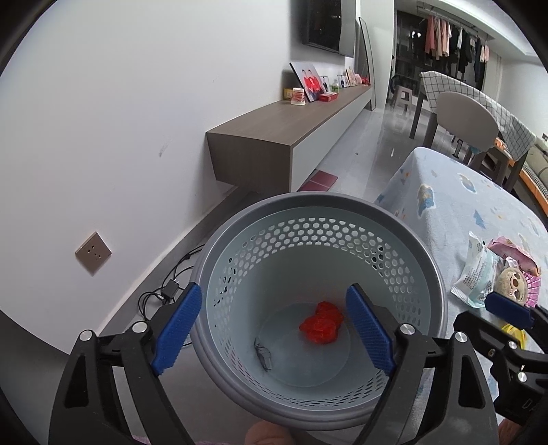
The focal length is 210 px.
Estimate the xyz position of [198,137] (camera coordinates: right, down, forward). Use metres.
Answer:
(-0.252, -0.304, 0.617)

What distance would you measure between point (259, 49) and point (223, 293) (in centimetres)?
93.4

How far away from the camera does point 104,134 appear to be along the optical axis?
33.9 centimetres

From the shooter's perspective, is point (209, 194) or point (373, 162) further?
point (373, 162)

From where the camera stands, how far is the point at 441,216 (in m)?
0.265

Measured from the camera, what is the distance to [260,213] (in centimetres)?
25.6

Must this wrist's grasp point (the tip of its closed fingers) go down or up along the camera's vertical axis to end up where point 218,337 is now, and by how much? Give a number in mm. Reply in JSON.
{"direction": "down", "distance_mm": 71}

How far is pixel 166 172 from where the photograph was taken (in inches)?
22.05

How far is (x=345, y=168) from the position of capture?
1.179 metres

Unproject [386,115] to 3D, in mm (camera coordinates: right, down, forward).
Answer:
(1640, -1661, 2422)

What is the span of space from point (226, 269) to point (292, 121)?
63.9cm

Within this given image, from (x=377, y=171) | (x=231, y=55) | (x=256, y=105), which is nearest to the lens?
(x=231, y=55)

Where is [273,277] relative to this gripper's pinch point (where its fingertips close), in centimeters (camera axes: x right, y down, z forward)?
(-0.2, 4.4, 20.1)

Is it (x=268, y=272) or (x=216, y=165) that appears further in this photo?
(x=216, y=165)

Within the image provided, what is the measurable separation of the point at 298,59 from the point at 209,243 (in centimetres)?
126.0

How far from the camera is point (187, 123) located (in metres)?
0.552

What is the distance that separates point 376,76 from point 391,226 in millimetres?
3386

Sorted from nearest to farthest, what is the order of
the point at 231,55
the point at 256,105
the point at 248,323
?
the point at 248,323
the point at 231,55
the point at 256,105

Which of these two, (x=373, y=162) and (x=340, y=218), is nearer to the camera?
(x=340, y=218)

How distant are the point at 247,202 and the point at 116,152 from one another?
2.092ft

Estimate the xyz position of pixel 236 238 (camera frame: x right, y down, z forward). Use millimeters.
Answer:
(-45, 12, 245)

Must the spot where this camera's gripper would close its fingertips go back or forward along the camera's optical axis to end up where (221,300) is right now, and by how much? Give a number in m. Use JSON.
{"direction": "forward", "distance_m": 0.094}

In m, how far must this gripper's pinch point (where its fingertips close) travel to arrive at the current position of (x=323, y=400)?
0.158

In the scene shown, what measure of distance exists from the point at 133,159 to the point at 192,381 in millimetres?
611

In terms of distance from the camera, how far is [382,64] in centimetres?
212.5

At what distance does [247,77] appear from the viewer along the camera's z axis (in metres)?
0.682

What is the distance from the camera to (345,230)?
0.939ft
